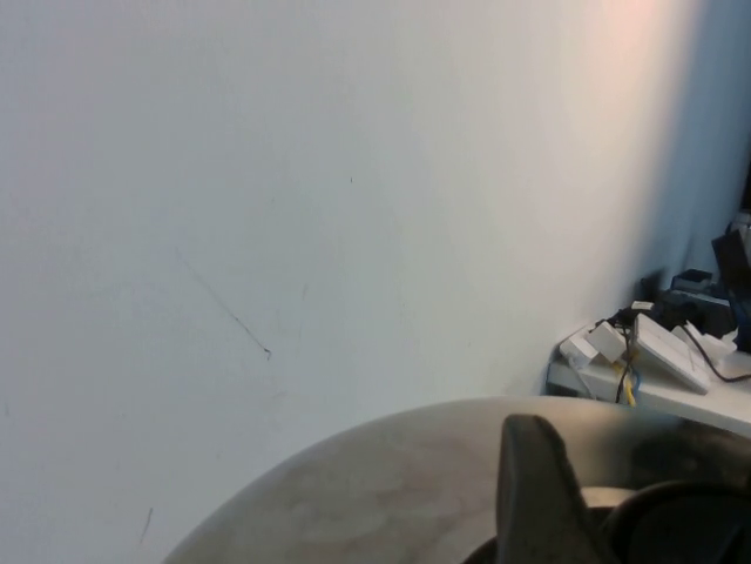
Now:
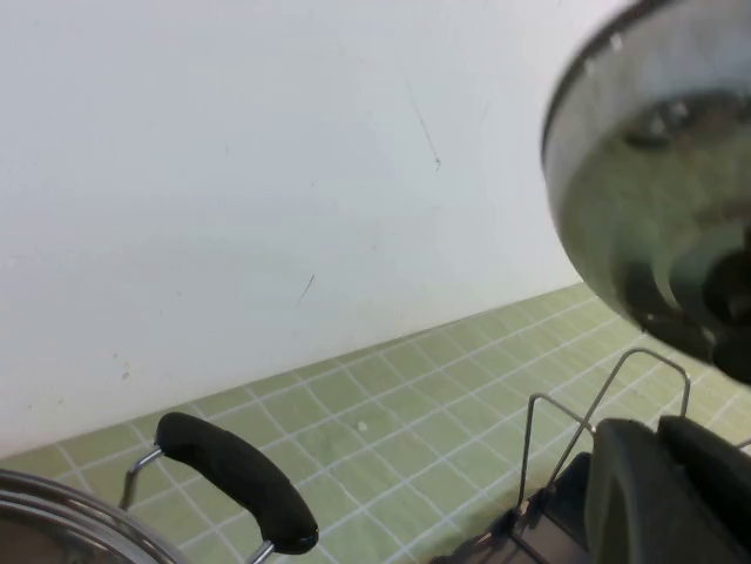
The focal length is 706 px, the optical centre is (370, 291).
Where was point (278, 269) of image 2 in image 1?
[111, 516]
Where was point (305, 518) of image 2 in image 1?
out of view
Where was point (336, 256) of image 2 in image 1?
[179, 481]
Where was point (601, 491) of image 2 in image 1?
on the gripper
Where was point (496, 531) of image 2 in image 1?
out of view
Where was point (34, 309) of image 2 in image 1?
out of view
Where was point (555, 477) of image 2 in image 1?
out of view
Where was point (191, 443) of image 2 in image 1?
out of view
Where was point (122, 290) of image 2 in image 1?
out of view
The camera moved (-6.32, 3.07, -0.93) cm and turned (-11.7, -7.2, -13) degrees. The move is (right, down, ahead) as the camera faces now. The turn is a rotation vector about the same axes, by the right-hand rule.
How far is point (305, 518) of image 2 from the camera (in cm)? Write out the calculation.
Same point in image 1: out of view, so can't triangulate
Estimated depth ≈ 28.4 cm
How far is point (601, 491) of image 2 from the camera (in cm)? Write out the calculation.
Same point in image 1: it moves with the camera, so can't triangulate
Estimated depth ≈ 10.6 cm
